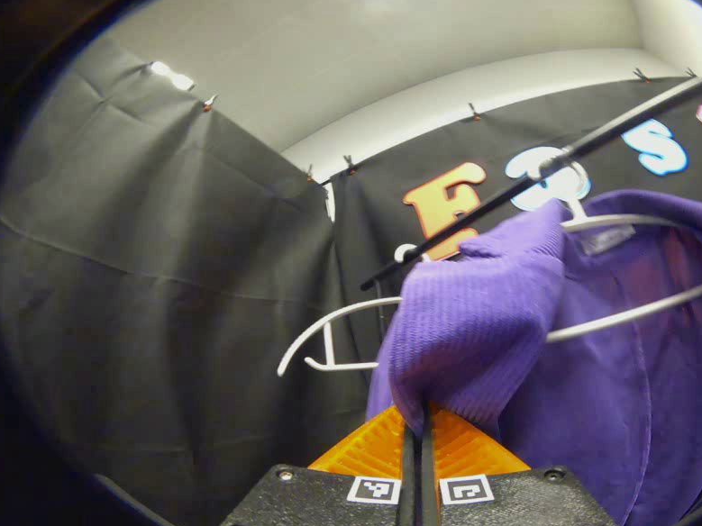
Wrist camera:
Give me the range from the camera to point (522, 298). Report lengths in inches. Point (522, 298) sits about 4.8 inches away.
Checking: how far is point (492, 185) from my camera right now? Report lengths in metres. The camera is 0.763 metres from point (492, 185).
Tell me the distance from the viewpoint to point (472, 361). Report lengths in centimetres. 11.7 centimetres, roughly.
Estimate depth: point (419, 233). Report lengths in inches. Looks like 34.7 inches.
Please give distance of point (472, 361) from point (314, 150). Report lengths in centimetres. Close to 228.3 centimetres.
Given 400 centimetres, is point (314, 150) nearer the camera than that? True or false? true
